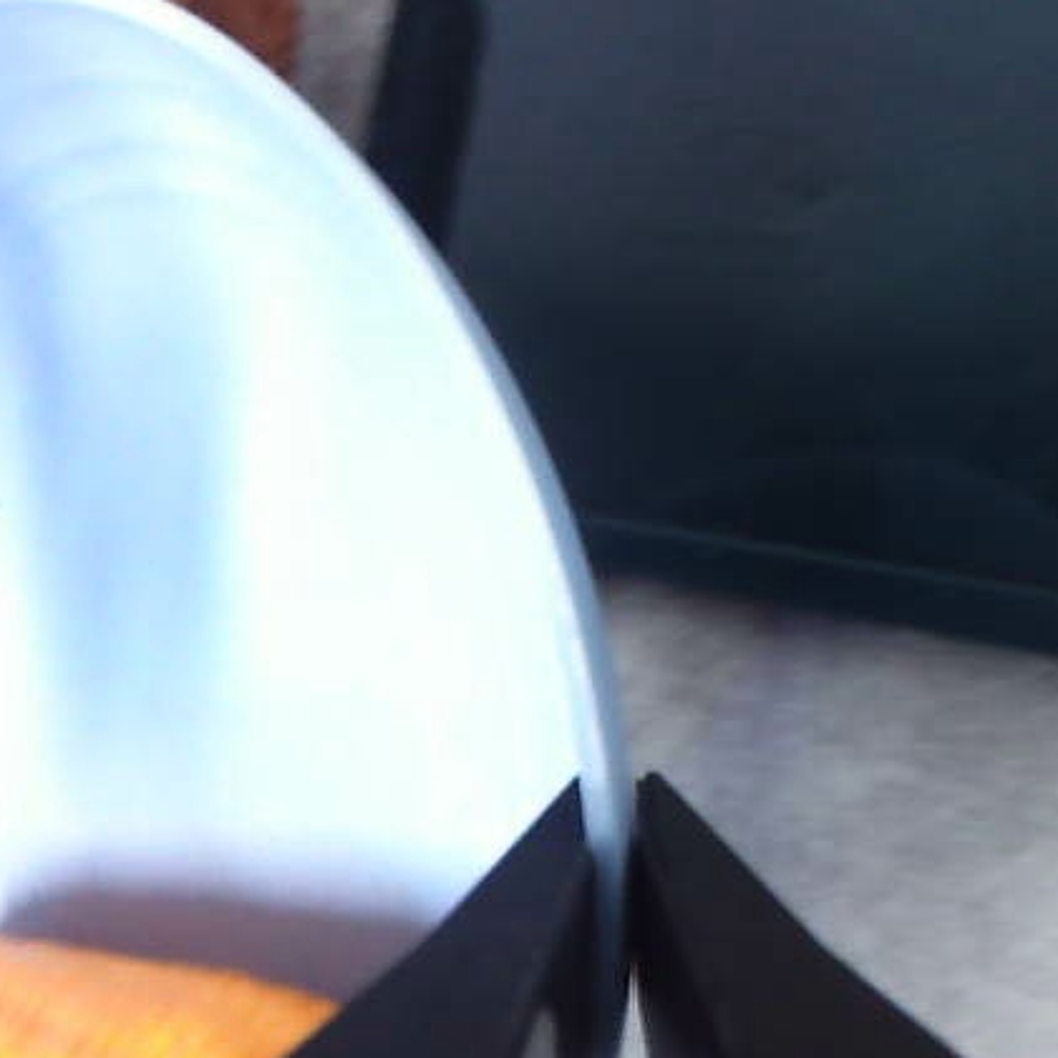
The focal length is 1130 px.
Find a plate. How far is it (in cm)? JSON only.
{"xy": [197, 641], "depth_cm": 17.3}
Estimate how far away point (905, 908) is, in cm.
20.5
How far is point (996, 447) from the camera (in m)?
0.204
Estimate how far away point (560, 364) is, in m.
0.264
